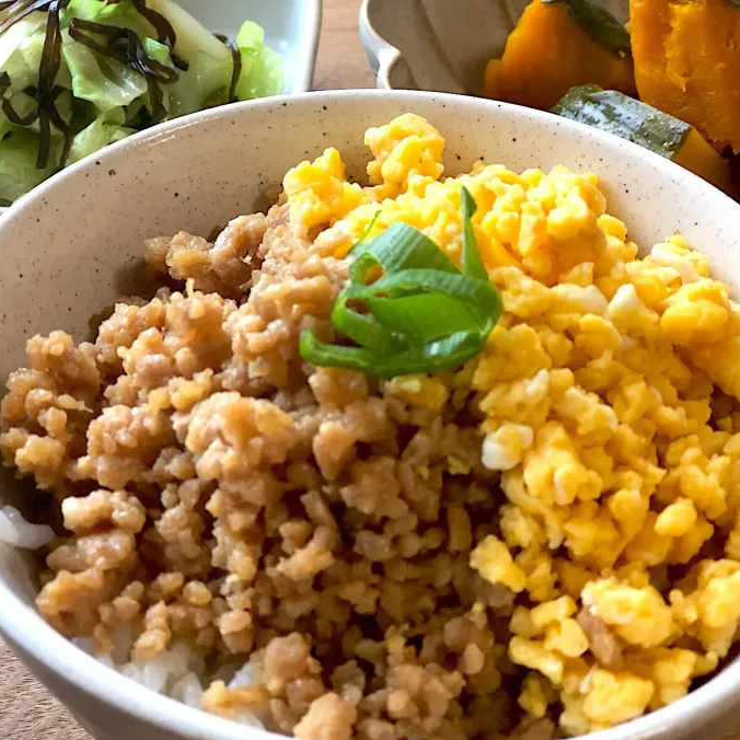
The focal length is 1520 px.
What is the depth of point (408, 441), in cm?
19.7
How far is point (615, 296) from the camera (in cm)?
20.5
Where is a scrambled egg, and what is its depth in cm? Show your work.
Location: (599, 426)
Edges: (415, 115), (717, 662)
Span in the image = √((717 - 415)² + (662 - 115)²) = 625 px
True span ≈ 8.2 cm
Depth = focal length · true span / span in the image = 1520 · 8.2 / 625 = 19.9 cm
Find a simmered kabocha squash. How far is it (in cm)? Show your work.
Location: (646, 129)
Edges: (567, 94), (729, 171)
Span in the image = √((729 - 567)² + (171 - 94)²) = 179 px
True span ≈ 3.4 cm
Depth = focal length · true span / span in the image = 1520 · 3.4 / 179 = 28.9 cm
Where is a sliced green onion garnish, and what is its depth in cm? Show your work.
Location: (409, 305)
Edges: (307, 360), (482, 262)
Span in the image = √((482 - 307)² + (360 - 262)²) = 201 px
True span ≈ 2.6 cm
Depth = focal length · true span / span in the image = 1520 · 2.6 / 201 = 19.7 cm
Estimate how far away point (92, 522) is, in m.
0.20
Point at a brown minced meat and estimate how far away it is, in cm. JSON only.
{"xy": [270, 505], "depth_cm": 19.3}
